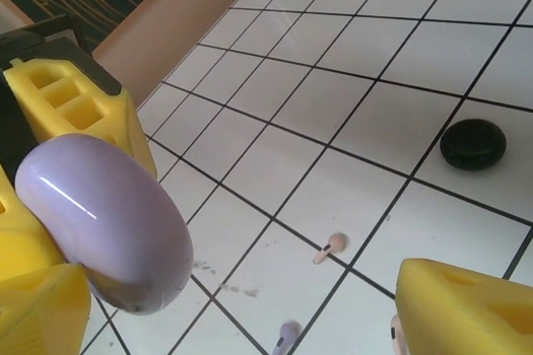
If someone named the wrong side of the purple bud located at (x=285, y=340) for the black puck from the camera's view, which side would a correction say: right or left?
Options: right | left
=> right
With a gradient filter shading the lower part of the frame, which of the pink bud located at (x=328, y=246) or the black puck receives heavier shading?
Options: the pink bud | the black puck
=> the pink bud
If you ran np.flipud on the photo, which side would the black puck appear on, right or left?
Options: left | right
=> right
